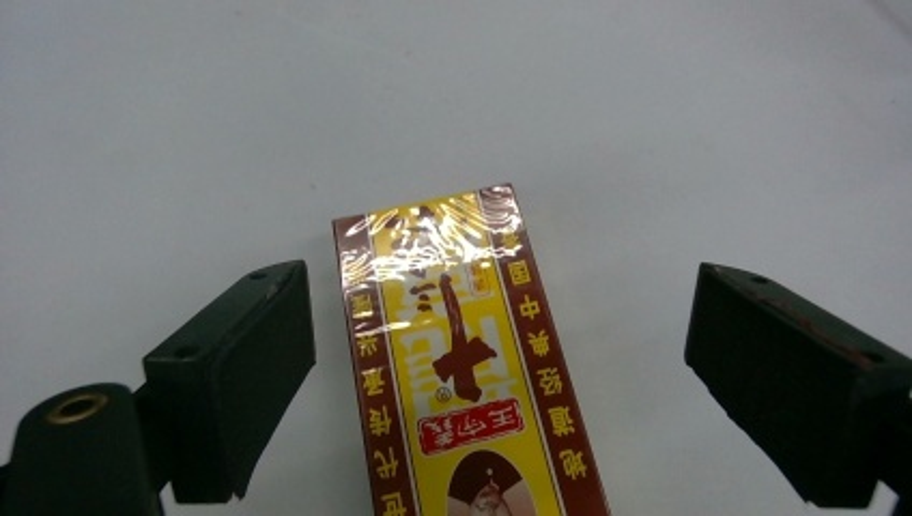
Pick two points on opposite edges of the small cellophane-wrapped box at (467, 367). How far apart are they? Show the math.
Physical span ≈ 5.8 cm
Endpoints: (358, 390), (561, 348)
Span in pixels = √((561 - 358)² + (390 - 348)²) = 207 px
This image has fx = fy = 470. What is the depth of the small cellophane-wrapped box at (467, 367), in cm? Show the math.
Depth = focal length · physical span / span in pixels = 470 · 5.8 / 207 = 13.2 cm
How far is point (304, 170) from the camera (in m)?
0.186
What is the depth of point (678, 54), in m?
0.198
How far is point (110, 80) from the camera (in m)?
0.205
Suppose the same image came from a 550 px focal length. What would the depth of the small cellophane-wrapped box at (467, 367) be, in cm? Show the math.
Depth = focal length · physical span / span in pixels = 550 · 5.8 / 207 = 15.4 cm
